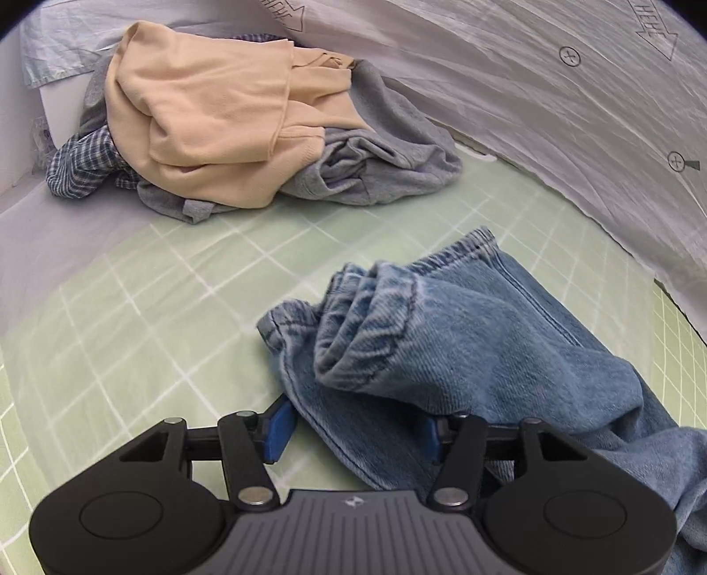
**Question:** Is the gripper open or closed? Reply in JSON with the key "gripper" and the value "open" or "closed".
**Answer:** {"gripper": "open"}

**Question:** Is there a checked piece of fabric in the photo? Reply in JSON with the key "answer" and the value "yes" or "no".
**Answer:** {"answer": "yes"}

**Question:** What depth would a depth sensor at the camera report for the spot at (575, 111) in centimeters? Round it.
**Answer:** 28 centimeters

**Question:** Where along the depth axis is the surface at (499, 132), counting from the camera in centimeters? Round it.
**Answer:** 37 centimeters

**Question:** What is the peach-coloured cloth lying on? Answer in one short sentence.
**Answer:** The peach-coloured cloth is lying on top of a grey cloth.

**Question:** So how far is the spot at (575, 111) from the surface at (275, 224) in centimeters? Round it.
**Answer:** 40 centimeters

